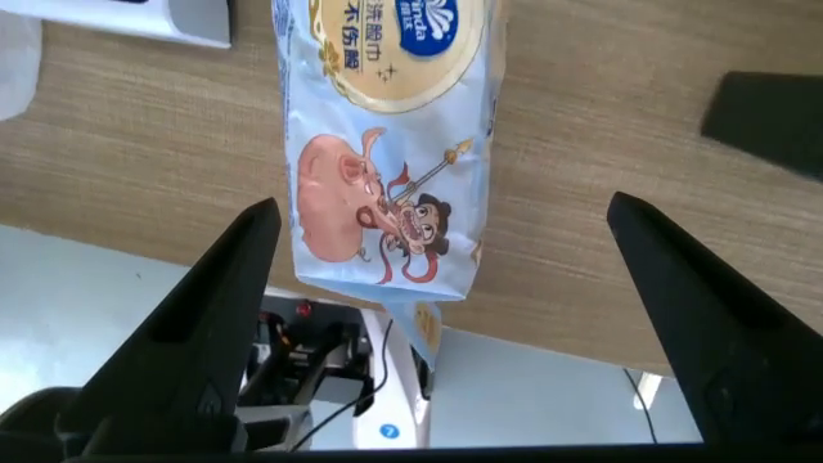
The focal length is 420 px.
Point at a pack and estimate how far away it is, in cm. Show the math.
Location: (385, 142)
Edges: (288, 185), (489, 185)
Size in the image = 489 − 288 = 201 px
Actual size ≈ 7.2 cm
Distance from the camera = focal length × actual size / size in the image = 420 × 7.2 / 201 = 15.0 cm
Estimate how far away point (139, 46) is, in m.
0.24
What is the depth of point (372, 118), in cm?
13.5
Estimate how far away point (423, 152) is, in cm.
13.8
